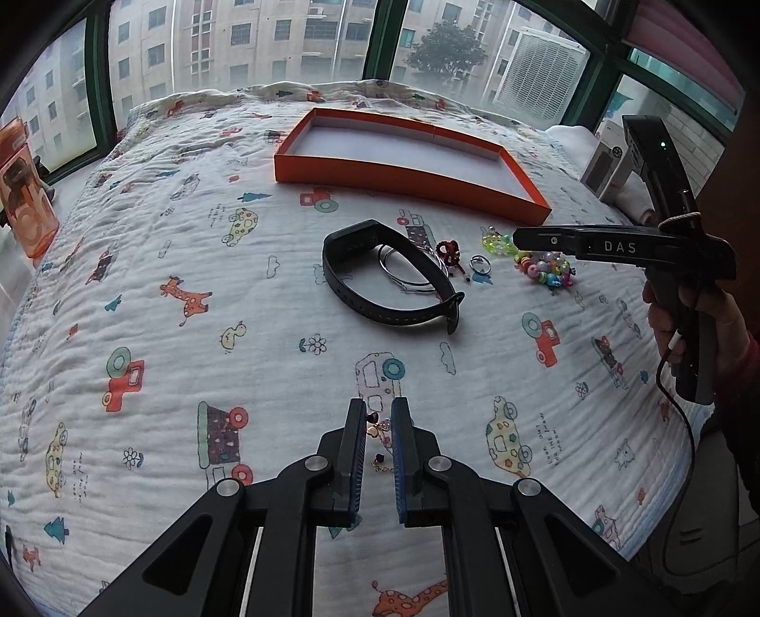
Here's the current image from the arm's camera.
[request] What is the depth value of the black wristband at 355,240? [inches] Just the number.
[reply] 7.7
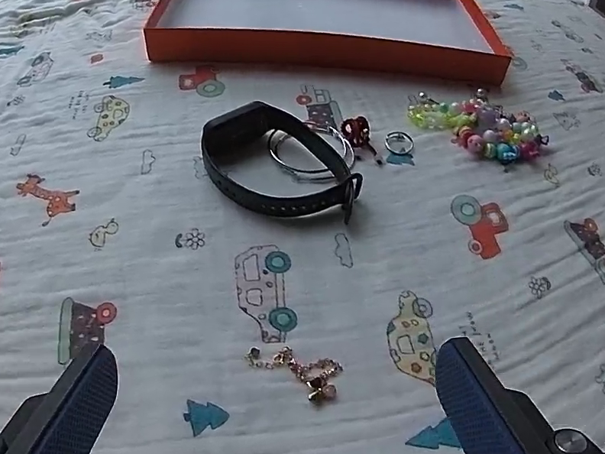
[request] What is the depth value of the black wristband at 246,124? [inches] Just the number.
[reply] 11.2
